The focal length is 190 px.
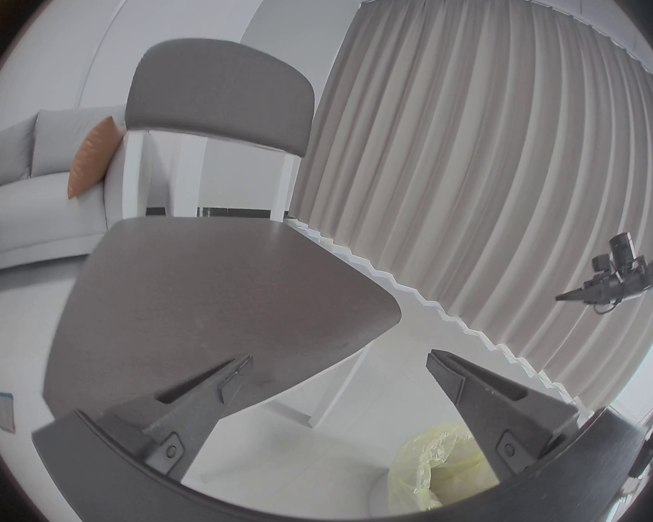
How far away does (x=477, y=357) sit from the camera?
2.690ft

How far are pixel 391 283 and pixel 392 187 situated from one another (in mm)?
770

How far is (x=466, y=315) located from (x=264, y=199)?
205.5 cm

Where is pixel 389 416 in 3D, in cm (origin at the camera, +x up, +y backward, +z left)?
(-51.0, -49.9, -20.2)

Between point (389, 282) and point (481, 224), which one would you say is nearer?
point (481, 224)

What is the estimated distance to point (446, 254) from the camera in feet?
3.843

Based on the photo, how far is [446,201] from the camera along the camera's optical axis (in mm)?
1138

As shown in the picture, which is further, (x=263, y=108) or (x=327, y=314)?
(x=263, y=108)

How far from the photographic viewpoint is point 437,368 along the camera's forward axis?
7.9 centimetres

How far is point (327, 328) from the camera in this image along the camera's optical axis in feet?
0.671

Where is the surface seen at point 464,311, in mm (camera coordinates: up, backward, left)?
(-353, -1119, -955)

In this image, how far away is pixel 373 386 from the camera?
60.3 centimetres

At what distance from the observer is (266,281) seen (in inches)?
9.81

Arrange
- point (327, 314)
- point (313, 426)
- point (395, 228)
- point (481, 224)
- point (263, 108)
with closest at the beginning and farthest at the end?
1. point (327, 314)
2. point (263, 108)
3. point (313, 426)
4. point (481, 224)
5. point (395, 228)

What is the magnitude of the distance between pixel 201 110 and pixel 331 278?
1.283 feet

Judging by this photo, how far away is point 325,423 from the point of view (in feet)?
1.477

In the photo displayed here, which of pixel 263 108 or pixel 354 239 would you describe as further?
pixel 354 239

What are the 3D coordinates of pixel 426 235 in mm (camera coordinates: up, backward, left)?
(179, -1240, -699)

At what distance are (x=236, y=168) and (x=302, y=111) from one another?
147.9 cm

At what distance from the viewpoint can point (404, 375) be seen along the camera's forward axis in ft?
2.202

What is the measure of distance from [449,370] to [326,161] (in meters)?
2.043

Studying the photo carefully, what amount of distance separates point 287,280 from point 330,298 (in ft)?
0.217

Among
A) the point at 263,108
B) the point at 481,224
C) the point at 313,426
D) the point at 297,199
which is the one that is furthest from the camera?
the point at 297,199
